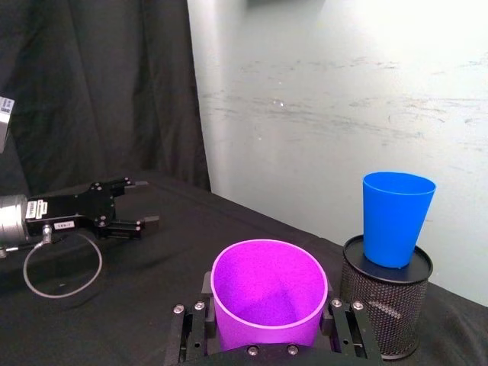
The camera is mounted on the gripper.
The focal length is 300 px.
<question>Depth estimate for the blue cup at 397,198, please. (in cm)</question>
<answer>25.7 cm</answer>
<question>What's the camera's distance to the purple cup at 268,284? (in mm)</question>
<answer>167 mm</answer>
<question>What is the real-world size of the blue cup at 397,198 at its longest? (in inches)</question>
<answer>3.7 in</answer>
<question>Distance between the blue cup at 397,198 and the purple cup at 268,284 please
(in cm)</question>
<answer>15.5 cm</answer>
